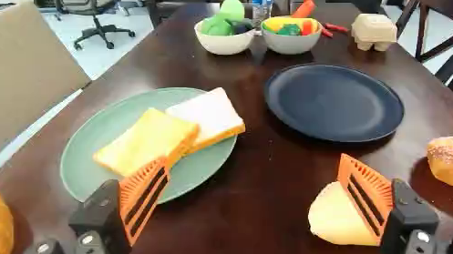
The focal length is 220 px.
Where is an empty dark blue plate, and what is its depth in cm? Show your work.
Location: (334, 103)
Opposite edges: (265, 86), (401, 121)
Size in pixels = sqrt((401 - 265)**2 + (121 - 86)**2) = 140 px
True size ~ 25.0 cm
Depth = focal length * true size / size in pixels = 220 * 25.0 / 140 = 39.3 cm
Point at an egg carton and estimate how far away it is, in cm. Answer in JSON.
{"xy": [373, 31], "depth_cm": 57.8}
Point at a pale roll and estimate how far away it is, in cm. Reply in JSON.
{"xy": [341, 217], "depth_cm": 21.0}
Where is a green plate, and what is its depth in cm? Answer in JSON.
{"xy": [91, 129], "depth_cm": 35.6}
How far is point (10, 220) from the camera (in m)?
0.239
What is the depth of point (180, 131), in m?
0.311
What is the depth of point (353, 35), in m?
0.674
